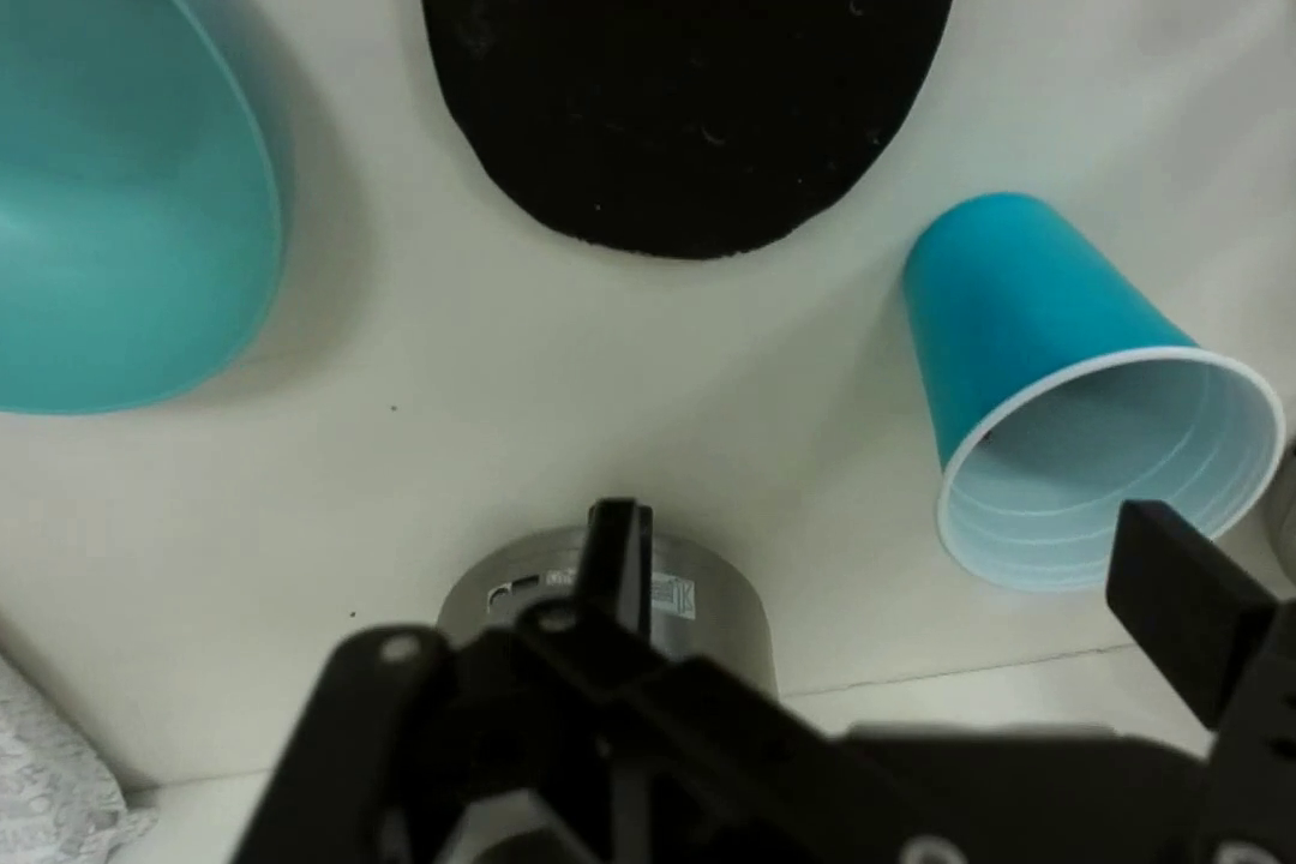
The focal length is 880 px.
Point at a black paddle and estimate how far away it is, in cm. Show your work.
Pixel: (688, 131)
Opposite edges: (461, 130), (898, 130)
Apparent size = 898 − 461 = 437 px
True size ≈ 14.2 cm
Distance from the camera = focal length × true size / apparent size = 880 × 14.2 / 437 = 28.6 cm
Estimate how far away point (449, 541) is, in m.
0.43
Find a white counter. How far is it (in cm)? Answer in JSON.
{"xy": [472, 409], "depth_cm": 37.3}
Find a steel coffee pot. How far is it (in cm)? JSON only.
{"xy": [719, 613], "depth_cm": 39.1}
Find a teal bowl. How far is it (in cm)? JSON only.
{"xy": [90, 228], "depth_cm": 29.6}
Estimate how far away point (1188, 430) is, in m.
0.27
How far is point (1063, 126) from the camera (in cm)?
29.7
